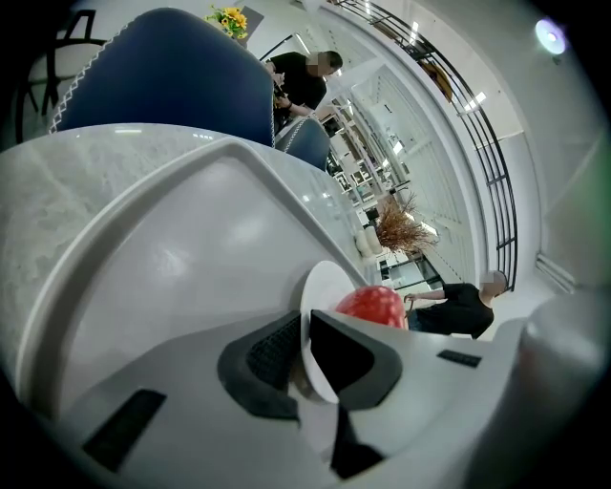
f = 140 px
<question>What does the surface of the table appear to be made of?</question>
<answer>Marble or marble-like stone</answer>
<question>Which one is deeper in the image, the point at (328, 202) or the point at (242, 305)?</question>
<answer>Farther: the point at (328, 202)</answer>
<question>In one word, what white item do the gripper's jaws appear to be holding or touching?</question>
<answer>Plate</answer>
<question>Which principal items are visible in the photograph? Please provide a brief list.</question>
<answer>Tray, table, chairs, plate, red object, flowers, people</answer>
<question>I'm wondering how far the point at (235, 193) is from the grey tray at (190, 249).</question>
<answer>About 6.5 centimetres apart.</answer>
<question>Say the depth of the grey tray at (190, 249).</question>
<answer>About 7.4 centimetres from the camera.</answer>
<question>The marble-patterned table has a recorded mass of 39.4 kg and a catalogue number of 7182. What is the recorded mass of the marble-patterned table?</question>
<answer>The recorded mass of the table is 39.4 kg.</answer>
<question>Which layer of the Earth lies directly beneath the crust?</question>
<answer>The mantle</answer>
